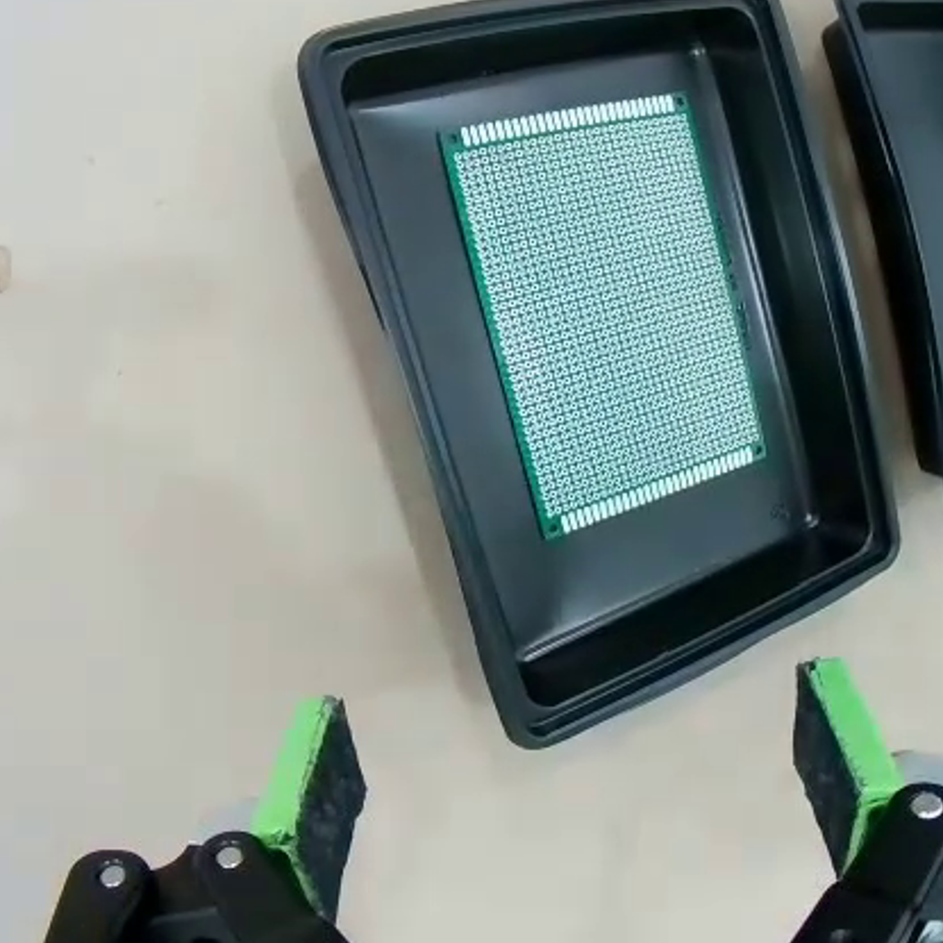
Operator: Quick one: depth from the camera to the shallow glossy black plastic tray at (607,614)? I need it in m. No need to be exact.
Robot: Depth: 0.24 m.
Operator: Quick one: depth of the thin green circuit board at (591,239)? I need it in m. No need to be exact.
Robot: Depth: 0.23 m.
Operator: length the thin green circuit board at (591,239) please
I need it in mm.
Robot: I'd guess 116 mm.
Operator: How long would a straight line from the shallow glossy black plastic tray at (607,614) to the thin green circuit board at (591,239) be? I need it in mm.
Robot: About 109 mm apart.
